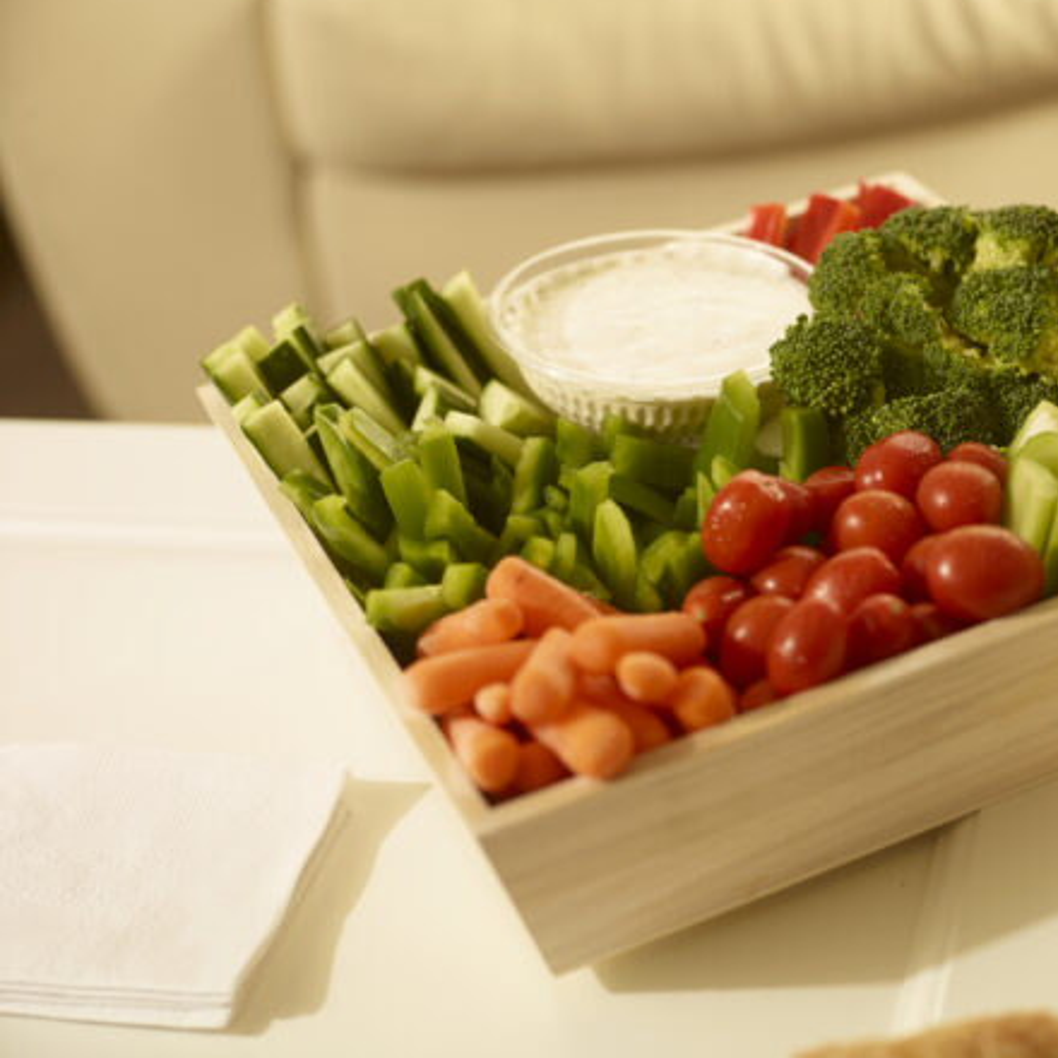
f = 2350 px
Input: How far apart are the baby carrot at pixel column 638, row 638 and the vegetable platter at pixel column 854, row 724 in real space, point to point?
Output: 7.7 cm
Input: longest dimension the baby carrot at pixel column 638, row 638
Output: 4.4 cm
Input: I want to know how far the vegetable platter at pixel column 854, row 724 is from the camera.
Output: 76.8 cm
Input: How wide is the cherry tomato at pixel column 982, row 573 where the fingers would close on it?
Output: 3.1 cm
